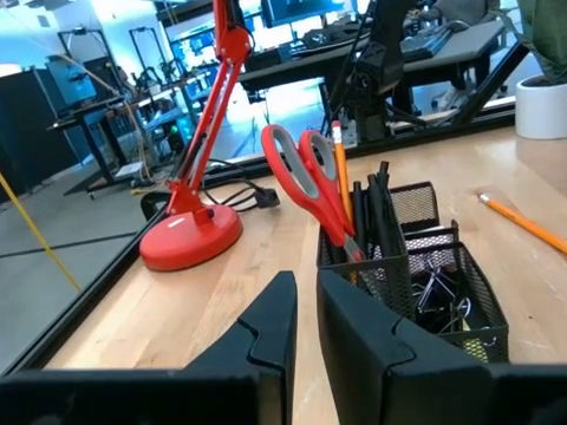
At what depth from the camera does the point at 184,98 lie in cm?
446.3

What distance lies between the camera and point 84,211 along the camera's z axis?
376.7cm

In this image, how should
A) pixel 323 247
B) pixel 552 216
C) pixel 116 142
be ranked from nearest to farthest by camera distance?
pixel 323 247 < pixel 552 216 < pixel 116 142

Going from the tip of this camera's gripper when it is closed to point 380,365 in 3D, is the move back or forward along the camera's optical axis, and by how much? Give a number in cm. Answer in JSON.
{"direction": "back", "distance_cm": 5.0}

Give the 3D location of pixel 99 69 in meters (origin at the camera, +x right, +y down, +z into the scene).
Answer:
(-2.018, -1.574, 4.102)

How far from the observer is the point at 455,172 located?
1.731ft

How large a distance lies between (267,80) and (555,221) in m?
1.11

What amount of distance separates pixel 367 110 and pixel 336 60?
0.62 meters

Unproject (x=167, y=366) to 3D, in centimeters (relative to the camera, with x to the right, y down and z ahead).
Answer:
(-10.3, 13.6, 33.0)

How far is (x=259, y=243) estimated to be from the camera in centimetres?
49.3

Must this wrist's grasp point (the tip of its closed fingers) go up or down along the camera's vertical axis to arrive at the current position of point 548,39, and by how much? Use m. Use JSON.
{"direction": "up", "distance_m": 0.240}

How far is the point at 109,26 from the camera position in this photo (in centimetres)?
413.0

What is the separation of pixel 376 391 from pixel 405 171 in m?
0.55

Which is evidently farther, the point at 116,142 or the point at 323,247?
the point at 116,142

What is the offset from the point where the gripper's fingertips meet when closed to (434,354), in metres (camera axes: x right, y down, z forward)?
(0.018, 0.002, -0.050)

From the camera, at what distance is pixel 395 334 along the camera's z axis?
6.7 centimetres

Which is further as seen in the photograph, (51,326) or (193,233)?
(193,233)

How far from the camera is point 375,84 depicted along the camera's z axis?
0.62m

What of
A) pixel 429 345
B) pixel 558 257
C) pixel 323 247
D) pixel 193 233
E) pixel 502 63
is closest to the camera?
pixel 429 345

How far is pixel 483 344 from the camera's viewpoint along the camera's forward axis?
0.24 meters

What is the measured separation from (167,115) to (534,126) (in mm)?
4356

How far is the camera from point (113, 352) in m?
0.37

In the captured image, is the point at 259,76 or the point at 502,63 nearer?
the point at 502,63

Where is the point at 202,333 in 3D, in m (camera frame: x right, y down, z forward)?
(-0.077, 0.115, 0.359)

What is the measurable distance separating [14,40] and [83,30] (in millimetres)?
907

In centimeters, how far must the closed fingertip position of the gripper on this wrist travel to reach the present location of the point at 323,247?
15.1
